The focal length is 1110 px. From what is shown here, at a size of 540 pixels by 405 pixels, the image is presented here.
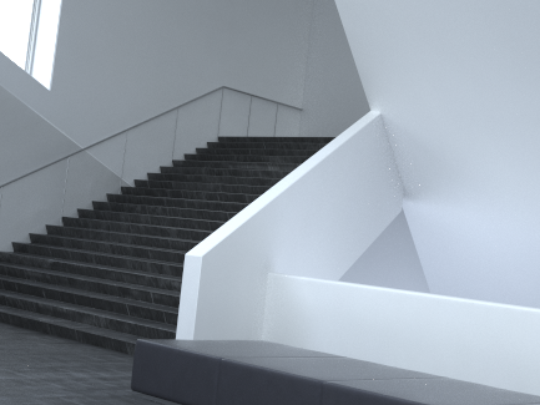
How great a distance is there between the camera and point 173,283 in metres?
15.2

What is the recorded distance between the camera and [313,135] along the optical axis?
2660 centimetres

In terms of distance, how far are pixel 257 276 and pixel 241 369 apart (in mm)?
5299

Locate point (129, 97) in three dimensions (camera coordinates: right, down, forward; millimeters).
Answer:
(-2721, -2037, 21562)

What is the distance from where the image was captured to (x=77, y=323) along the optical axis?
49.0ft

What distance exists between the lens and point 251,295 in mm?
13895

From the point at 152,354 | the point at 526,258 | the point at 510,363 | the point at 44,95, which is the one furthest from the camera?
the point at 44,95

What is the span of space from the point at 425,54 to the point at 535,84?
6.45ft

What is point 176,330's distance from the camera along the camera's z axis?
1338 cm

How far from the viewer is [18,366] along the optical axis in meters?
11.5

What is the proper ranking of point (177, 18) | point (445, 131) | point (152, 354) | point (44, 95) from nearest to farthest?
point (152, 354), point (445, 131), point (44, 95), point (177, 18)

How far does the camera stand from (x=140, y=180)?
21.7 meters

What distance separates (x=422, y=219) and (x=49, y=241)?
6506 millimetres

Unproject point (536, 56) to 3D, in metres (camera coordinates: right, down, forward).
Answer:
(3.33, -1.82, 13.55)

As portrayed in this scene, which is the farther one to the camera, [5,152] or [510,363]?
[5,152]

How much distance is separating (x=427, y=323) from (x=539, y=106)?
3.78m

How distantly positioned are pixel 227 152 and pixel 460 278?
551cm

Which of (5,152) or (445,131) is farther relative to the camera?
(5,152)

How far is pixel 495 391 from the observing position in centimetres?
837

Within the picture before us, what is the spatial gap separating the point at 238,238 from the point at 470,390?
5.53m

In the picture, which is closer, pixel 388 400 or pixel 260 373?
pixel 388 400

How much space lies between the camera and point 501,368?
11.5m

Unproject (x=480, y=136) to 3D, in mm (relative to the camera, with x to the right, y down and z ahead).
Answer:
(3090, -965, 16035)
